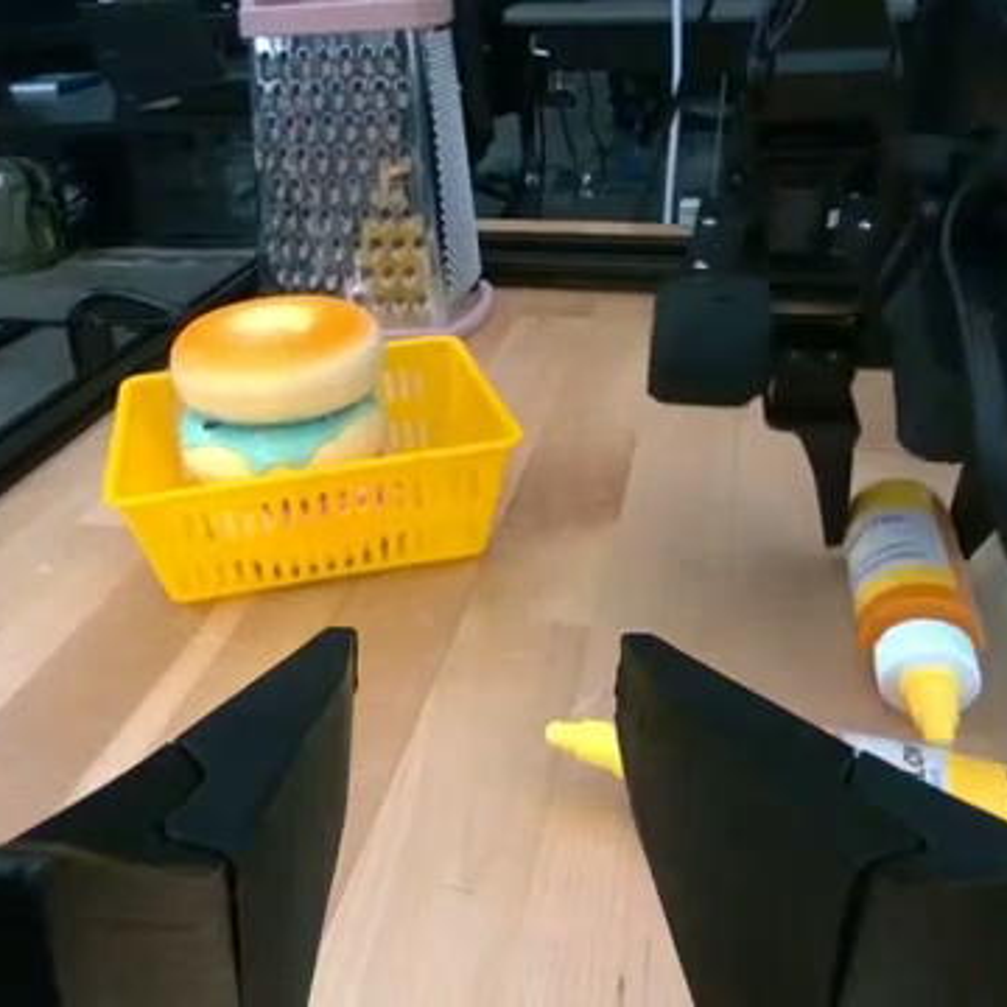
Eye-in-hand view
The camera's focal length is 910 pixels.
Would a leftward swipe starting at the donut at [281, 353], as seen by the camera, head toward the orange-bodied food colouring bottle at [907, 563]? -> No
Which of the orange-bodied food colouring bottle at [907, 563] or the donut has the larger y coordinate if y increases upward in the image? -> The donut
Which way would a fan aimed from the orange-bodied food colouring bottle at [907, 563] at the donut push the air, left or right as seen by the camera? -> Left
